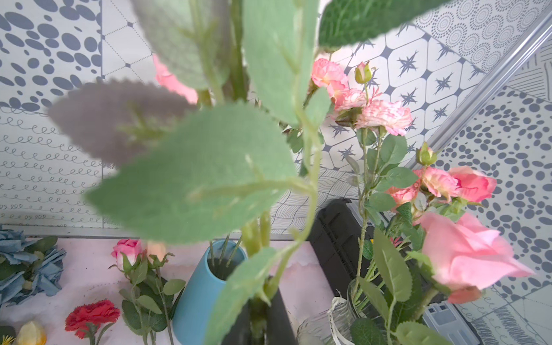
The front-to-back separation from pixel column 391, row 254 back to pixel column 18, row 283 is 12.0 cm.
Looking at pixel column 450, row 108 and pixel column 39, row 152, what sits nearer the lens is pixel column 39, row 152.
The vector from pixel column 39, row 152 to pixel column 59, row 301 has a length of 25.5 cm.
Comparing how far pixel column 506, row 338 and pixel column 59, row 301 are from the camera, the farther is pixel column 506, row 338.
